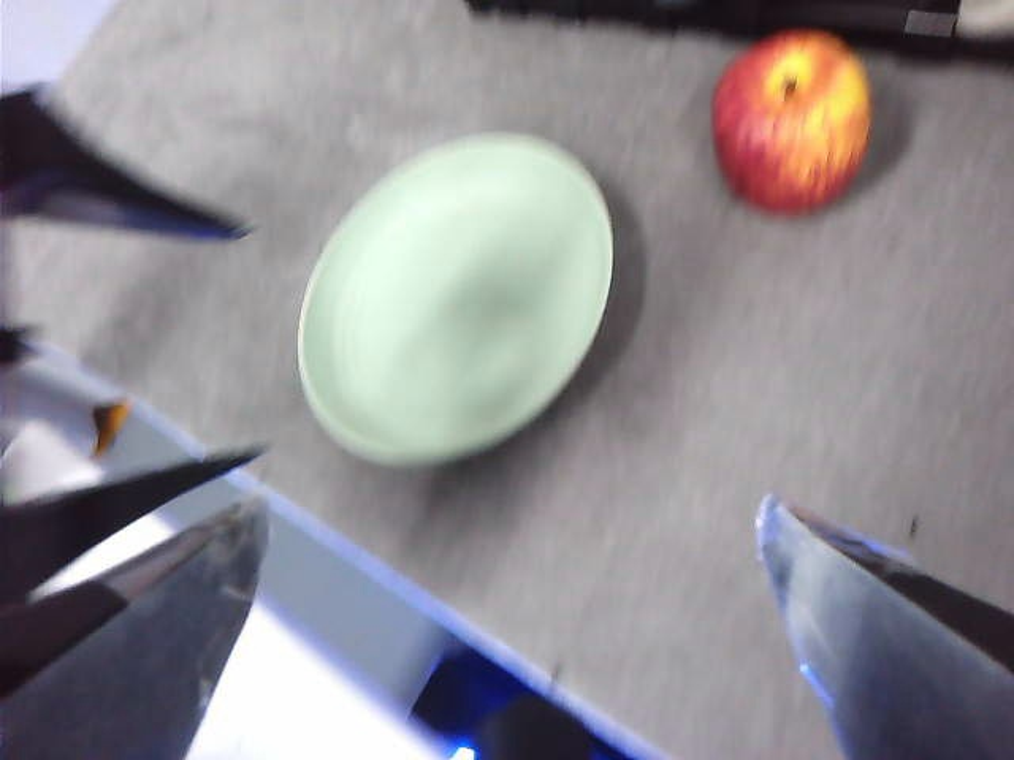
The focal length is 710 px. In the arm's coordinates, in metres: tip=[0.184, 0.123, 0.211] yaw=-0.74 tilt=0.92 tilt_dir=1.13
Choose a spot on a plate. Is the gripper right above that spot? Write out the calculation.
Plate: pixel (458, 295)
Spot straight below the gripper: (688, 655)
Error right in the picture ≈ -0.116 m
Error up in the picture ≈ 0.207 m
Picture right, in the arm's axes = (cos(yaw), sin(yaw)) = (cos(-0.74), sin(-0.74)) = (0.738, -0.674)
Picture up, in the arm's axes = (-sin(yaw), cos(yaw)) = (0.674, 0.738)
Move = error right × picture right + error up × picture up = -0.116 × (0.738, -0.674) + 0.207 × (0.674, 0.738) = (0.054, 0.231) m
Target = tip + move = (0.184, 0.123) + (0.054, 0.231) = (0.238, 0.354) m
Distance to move = √(0.054² + 0.231²) = 0.237 m
Lined up (within 0.02 m)? 0.237 ≥ 0.02, so no
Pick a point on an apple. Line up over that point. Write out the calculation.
Apple: pixel (791, 117)
Spot straight below the gripper: (688, 655)
Error right in the picture ≈ 0.077 m
Error up in the picture ≈ 0.207 m
Picture right, in the arm's axes = (cos(yaw), sin(yaw)) = (cos(-0.74), sin(-0.74)) = (0.738, -0.674)
Picture up, in the arm's axes = (-sin(yaw), cos(yaw)) = (0.674, 0.738)
Move = error right × picture right + error up × picture up = 0.077 × (0.738, -0.674) + 0.207 × (0.674, 0.738) = (0.196, 0.101) m
Target = tip + move = (0.184, 0.123) + (0.196, 0.101) = (0.380, 0.224) m
Distance to move = √(0.196² + 0.101²) = 0.220 m
Lined up already (within 0.02 m)? 0.220 ≥ 0.02, so no
